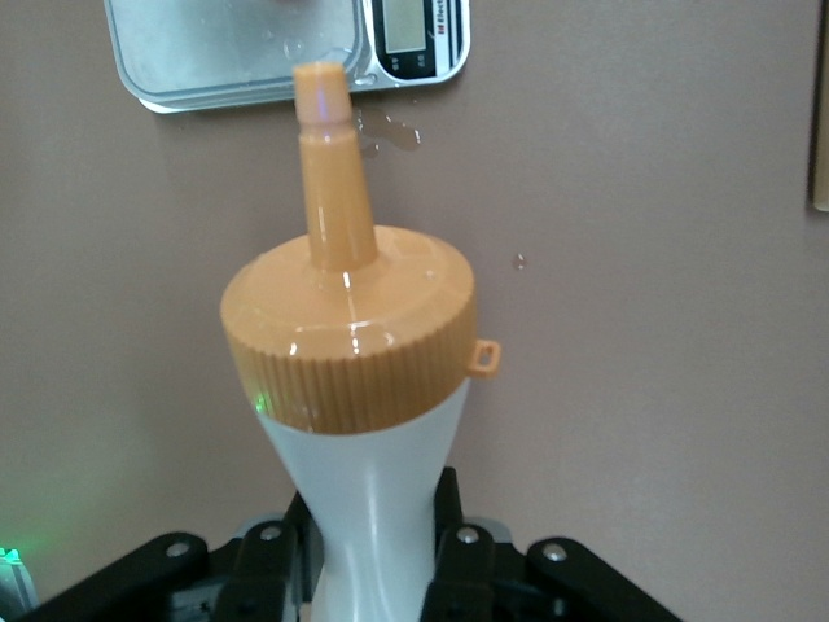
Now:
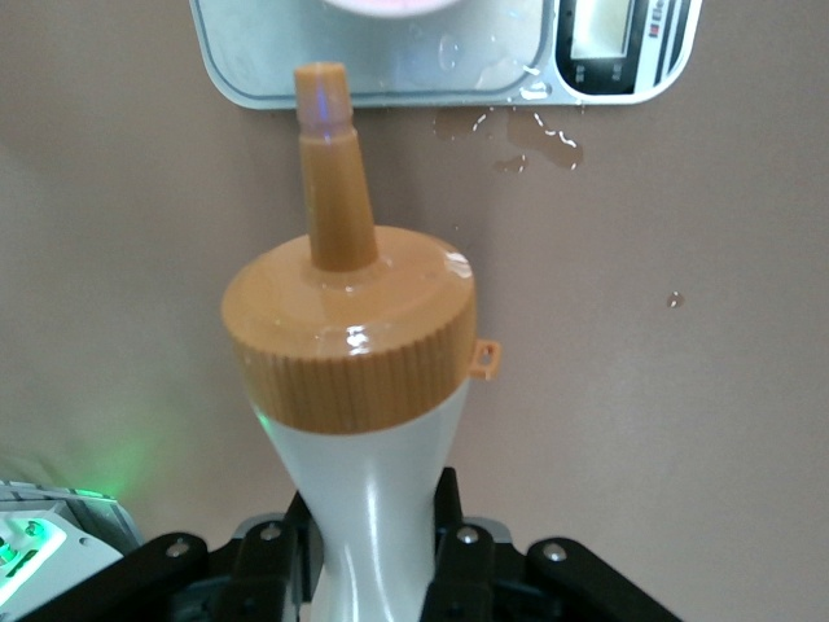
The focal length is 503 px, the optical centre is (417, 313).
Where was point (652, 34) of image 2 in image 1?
[440, 31]
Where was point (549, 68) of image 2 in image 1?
[373, 60]
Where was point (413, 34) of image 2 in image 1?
[266, 37]
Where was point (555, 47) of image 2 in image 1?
[374, 45]
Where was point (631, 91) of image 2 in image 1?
[434, 74]
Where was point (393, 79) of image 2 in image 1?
[254, 73]
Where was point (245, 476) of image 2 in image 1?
[153, 506]
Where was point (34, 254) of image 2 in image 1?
out of view
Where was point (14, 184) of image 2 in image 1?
out of view
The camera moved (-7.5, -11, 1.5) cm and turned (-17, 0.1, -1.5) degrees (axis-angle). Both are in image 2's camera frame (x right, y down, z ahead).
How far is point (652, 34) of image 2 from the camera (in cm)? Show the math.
In image 1: (440, 31)
Lens distortion: small
Corrected for the turn = (440, 31) rotated by (17, -0.1, 1.5) degrees = (457, -212)
Parallax in y = -212 - 34 = -246 px
Pixels from centre = -212 - 313 = -525 px
Depth = (focal length * move down - pixels from centre * move ahead) / parallax = (503 * (-11) - (-525) * 1.5) / (-246) = (-5533 - (-787.5)) / (-246) = -4745.5 / (-246) = 19.3 cm
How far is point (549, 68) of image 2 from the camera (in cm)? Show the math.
In image 1: (373, 60)
Lens distortion: small
Corrected for the turn = (373, 60) rotated by (17, -0.1, 1.5) degrees = (372, -169)
Parallax in y = -169 - 68 = -237 px
Pixels from centre = -169 - 313 = -482 px
Depth = (focal length * move down - pixels from centre * move ahead) / parallax = (503 * (-11) - (-482) * 1.5) / (-237) = (-5533 - (-723)) / (-237) = -4810 / (-237) = 20.3 cm
